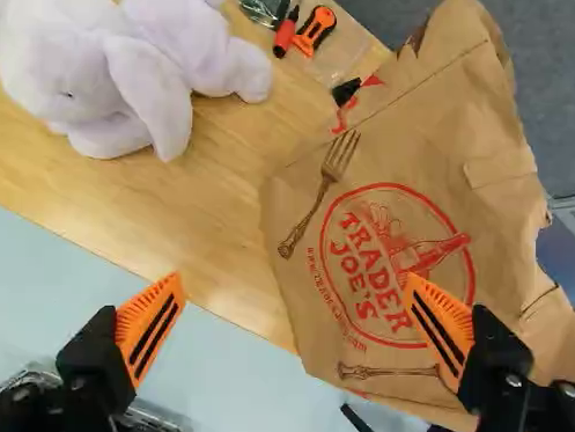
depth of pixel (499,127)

0.196 m.

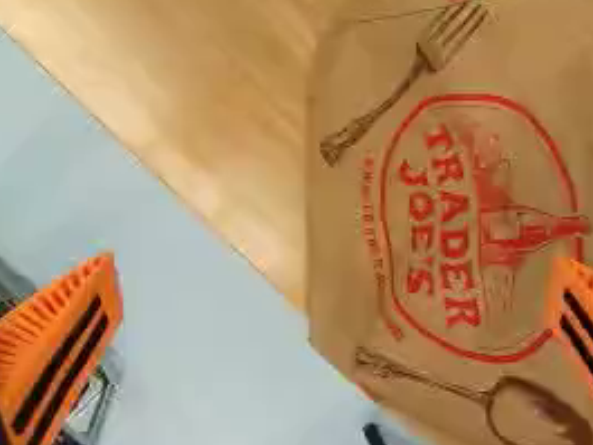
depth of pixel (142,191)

1.181 m.

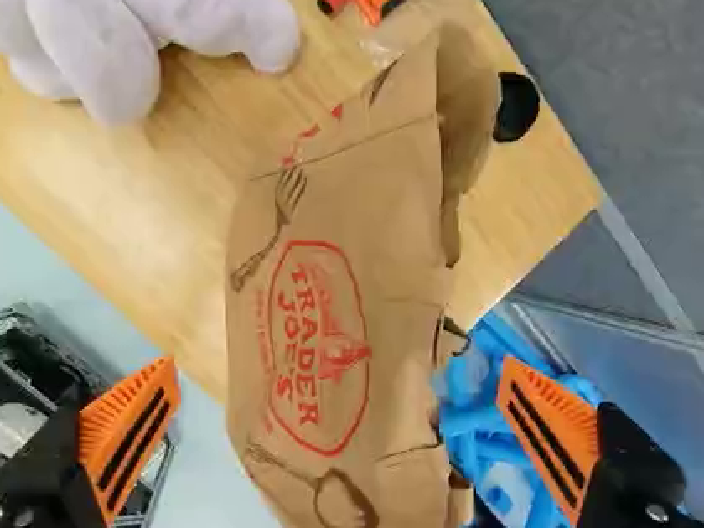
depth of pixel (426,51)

0.208 m.

